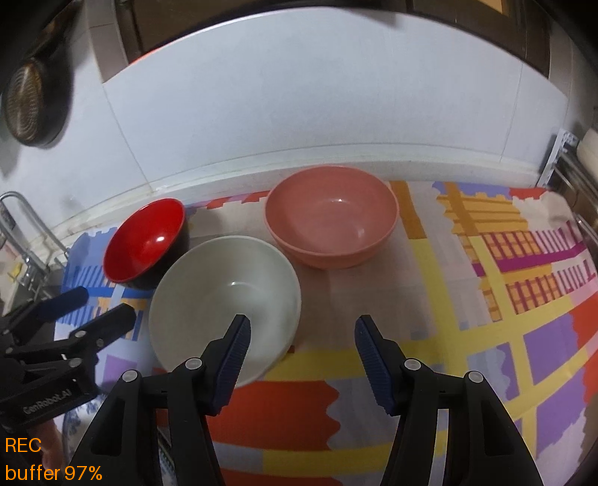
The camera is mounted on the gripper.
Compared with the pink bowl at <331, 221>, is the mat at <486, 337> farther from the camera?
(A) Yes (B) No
(B) No
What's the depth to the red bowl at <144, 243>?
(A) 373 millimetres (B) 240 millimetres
(B) 240 millimetres
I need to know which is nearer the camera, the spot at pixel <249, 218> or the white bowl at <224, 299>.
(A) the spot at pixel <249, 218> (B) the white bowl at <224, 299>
(B) the white bowl at <224, 299>
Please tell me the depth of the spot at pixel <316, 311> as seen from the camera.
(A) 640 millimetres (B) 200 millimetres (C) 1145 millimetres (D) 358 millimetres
(B) 200 millimetres
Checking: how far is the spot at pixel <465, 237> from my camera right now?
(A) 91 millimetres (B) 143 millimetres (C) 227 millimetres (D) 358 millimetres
(C) 227 millimetres
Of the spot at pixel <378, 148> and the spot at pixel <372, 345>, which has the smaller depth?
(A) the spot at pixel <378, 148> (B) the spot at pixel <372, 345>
(B) the spot at pixel <372, 345>
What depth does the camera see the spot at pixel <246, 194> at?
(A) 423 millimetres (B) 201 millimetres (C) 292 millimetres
(C) 292 millimetres
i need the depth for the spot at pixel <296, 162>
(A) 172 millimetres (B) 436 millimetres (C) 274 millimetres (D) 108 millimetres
(C) 274 millimetres
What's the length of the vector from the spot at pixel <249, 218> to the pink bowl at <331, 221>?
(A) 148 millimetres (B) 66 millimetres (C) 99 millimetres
(C) 99 millimetres
